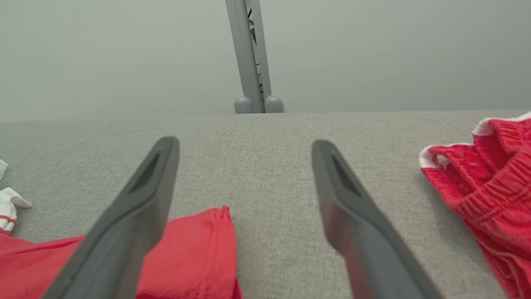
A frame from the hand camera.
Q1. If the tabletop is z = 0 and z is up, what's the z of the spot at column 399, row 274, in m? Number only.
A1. 0.13

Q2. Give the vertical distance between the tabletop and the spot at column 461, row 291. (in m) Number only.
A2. 0.00

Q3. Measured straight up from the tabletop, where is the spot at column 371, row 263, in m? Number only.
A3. 0.13

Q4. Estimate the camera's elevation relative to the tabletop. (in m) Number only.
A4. 0.19

